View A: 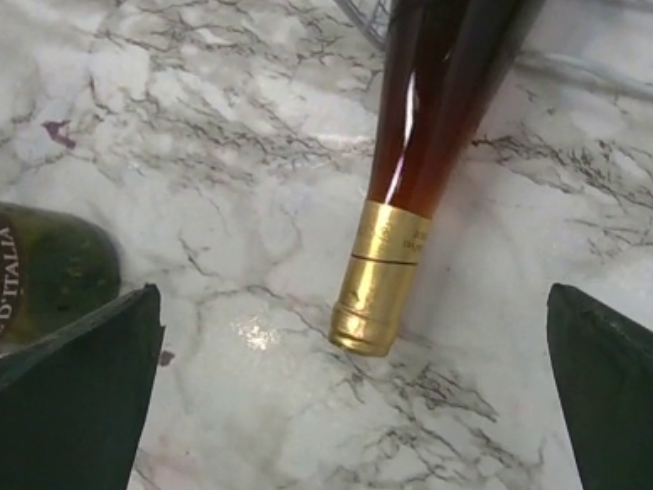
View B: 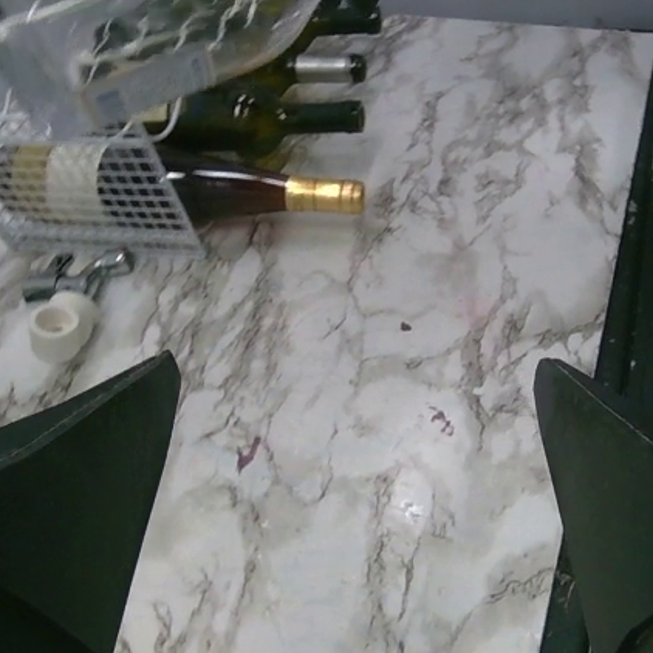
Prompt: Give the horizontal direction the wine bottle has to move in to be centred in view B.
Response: right

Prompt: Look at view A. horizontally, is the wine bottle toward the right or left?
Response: right

